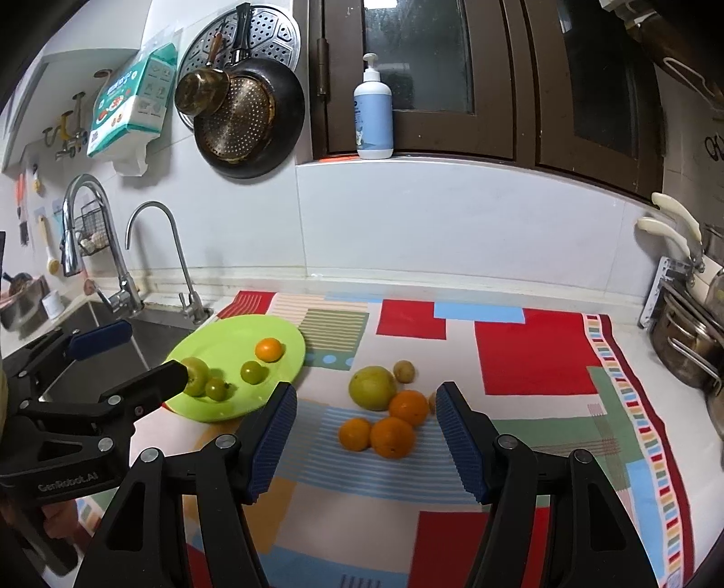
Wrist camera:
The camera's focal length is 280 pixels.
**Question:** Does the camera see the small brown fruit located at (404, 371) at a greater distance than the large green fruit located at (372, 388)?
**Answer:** Yes

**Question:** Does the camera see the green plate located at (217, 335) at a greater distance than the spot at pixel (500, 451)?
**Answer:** Yes

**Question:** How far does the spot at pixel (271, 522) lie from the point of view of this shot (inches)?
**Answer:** 7.1 in

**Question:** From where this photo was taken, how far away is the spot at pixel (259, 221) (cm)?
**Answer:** 47.7 cm

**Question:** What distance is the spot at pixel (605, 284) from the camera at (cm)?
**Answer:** 39.4 cm

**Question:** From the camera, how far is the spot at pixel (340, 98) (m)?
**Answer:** 0.393 m

